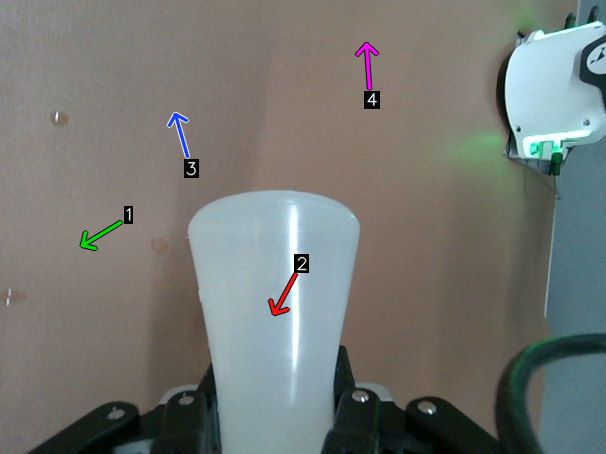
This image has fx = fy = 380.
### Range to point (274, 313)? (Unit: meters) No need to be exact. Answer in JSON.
{"result_m": 0.13}

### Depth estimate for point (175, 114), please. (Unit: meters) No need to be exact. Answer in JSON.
{"result_m": 0.26}

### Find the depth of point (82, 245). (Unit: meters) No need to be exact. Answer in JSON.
{"result_m": 0.24}

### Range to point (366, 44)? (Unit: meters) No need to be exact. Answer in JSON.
{"result_m": 0.37}

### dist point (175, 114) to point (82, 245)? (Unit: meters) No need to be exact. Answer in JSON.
{"result_m": 0.11}

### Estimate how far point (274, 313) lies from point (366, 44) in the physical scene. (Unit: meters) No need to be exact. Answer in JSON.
{"result_m": 0.33}

